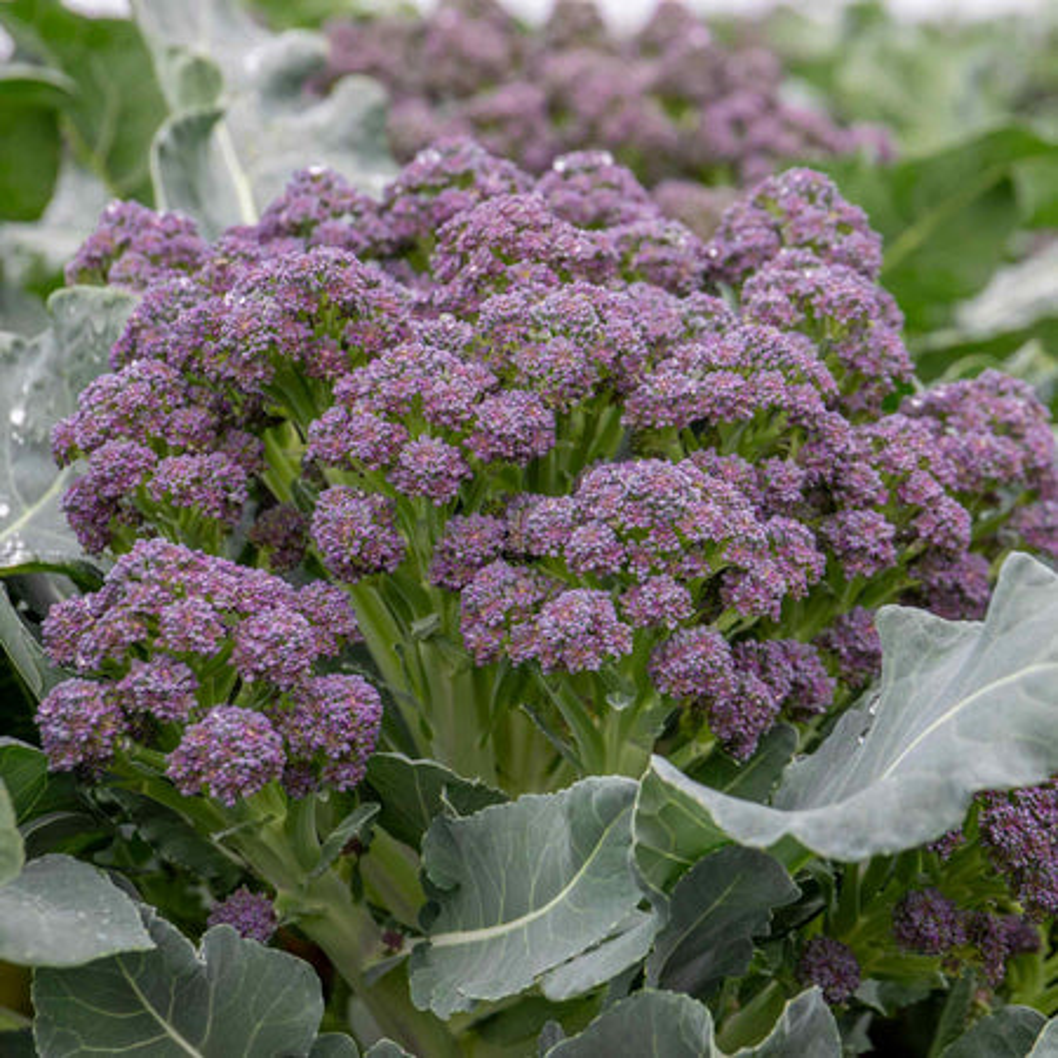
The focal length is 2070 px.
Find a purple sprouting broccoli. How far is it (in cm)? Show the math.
Pixel: (198, 654)
Endpoints: (45, 645), (379, 708)
Apparent size = sqrt((379 - 45)**2 + (708 - 645)**2) = 340 px
Physical size ~ 7.3 cm
Depth = focal length * physical size / apparent size = 2070 * 7.3 / 340 = 44.4 cm
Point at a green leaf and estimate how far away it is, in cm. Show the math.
Pixel: (523, 892)
Endpoints: (412, 995), (635, 784)
Apparent size = sqrt((635 - 412)**2 + (995 - 784)**2) = 307 px
Physical size ~ 6.7 cm
Depth = focal length * physical size / apparent size = 2070 * 6.7 / 307 = 45.2 cm
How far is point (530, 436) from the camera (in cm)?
46.0
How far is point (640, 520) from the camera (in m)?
0.447
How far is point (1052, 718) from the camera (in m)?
0.408
